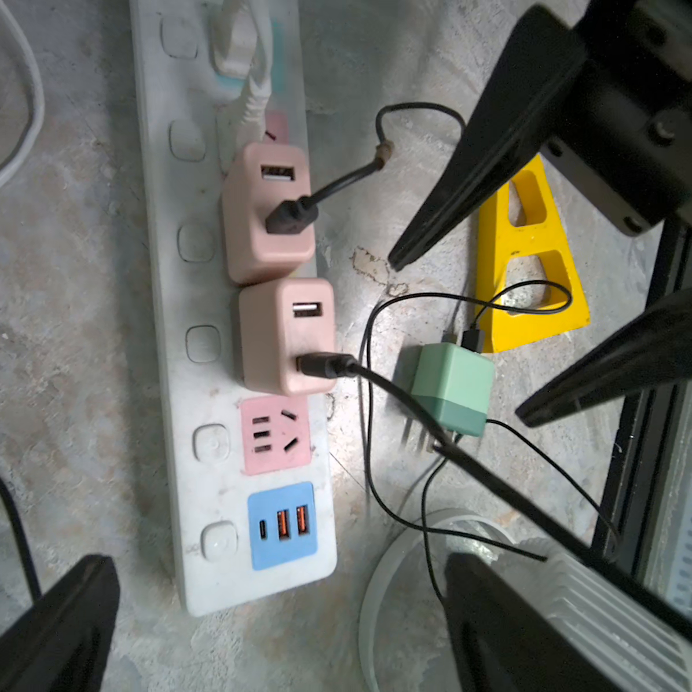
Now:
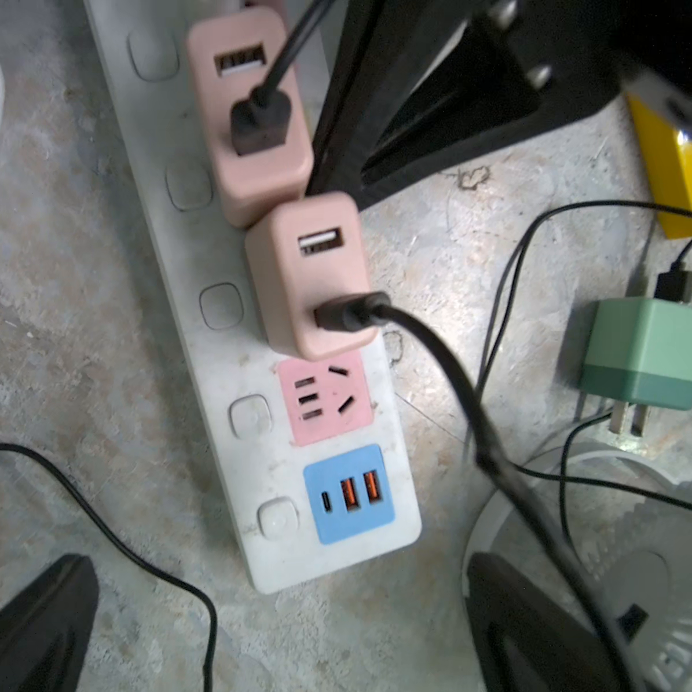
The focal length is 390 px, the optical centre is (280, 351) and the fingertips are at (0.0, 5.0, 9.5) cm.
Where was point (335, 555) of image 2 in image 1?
[263, 581]
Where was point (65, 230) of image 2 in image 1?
[65, 251]
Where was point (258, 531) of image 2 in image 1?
[200, 552]
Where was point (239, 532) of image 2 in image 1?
[181, 551]
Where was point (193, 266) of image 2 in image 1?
[188, 306]
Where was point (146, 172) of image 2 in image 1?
[163, 224]
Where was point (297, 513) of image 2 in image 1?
[237, 537]
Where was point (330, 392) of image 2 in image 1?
[280, 431]
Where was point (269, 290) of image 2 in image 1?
[257, 337]
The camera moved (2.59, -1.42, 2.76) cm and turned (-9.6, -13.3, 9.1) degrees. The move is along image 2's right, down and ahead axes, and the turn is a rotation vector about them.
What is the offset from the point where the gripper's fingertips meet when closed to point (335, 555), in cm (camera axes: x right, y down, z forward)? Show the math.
In image 1: (263, 581)
Lens distortion: small
Without the rotation = (263, 581) rotated by (9.6, 13.3, -9.1) degrees = (382, 498)
Disparity in y = 498 - 555 = -57 px
Pixels from centre = 498 - 351 = 147 px
Depth = (focal length · move down - pixels from centre · move ahead) / disparity = (390 · (-1.42) - 147 · 2.76) / (-57) = (-553.8 - 405.72) / (-57) = -959.52 / (-57) = 16.8 cm
Right of the camera ≈ 2.4 cm
Down from the camera ≈ 8.2 cm
Offset = (right, down, depth) - fingertips = (2.4, 8.2, 16.8) - (0.0, 5.0, 9.5) = (2.4, 3.2, 7.3) cm
Between the fingers? no
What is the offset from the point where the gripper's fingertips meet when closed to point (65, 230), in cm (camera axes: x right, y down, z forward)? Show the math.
In image 1: (65, 251)
Lens distortion: small
Without the rotation = (65, 251) rotated by (9.6, 13.3, -9.1) degrees = (147, 219)
Disparity in x = 147 - 65 = 82 px
Pixels from centre = 147 - 280 = -133 px
Depth = (focal length · move right - pixels from centre · move ahead) / disparity = (390 · 2.59 - (-133) · 2.76) / 82 = (1010.1 - (-367.08)) / 82 = 1377.18 / 82 = 16.8 cm
Right of the camera ≈ -9.3 cm
Down from the camera ≈ -4.9 cm
Offset = (right, down, depth) - fingertips = (-9.3, -4.9, 16.8) - (0.0, 5.0, 9.5) = (-9.3, -9.9, 7.3) cm
Between the fingers? no
